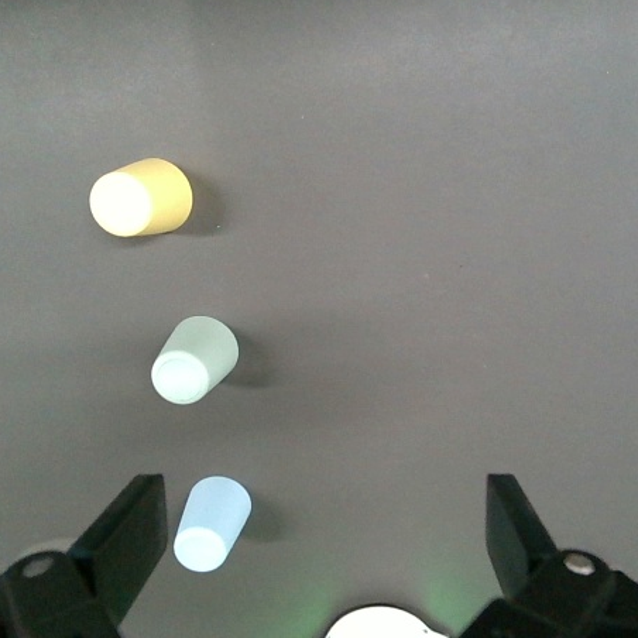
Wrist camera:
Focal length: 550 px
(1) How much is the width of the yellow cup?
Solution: ~63 millimetres.
